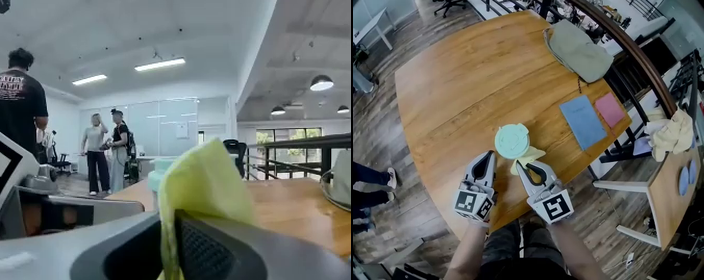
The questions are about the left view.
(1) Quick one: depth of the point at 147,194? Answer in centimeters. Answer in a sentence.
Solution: The camera is separated from the point at 147,194 by 68.6 centimeters.
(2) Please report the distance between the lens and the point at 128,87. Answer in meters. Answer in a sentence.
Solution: Looking through the camera, the point at 128,87 is about 4.974 meters away.
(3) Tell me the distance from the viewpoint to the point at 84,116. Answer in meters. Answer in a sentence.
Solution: From the viewpoint of this photo, the point at 84,116 is 5.313 meters away.
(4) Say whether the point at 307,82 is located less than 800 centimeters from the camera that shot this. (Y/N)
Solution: Y
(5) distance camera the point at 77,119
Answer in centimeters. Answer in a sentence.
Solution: The point at 77,119 sits 540.3 centimeters from the camera.
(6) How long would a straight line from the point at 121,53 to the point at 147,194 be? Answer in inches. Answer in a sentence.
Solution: The point at 121,53 and the point at 147,194 are 176.4 inches apart.
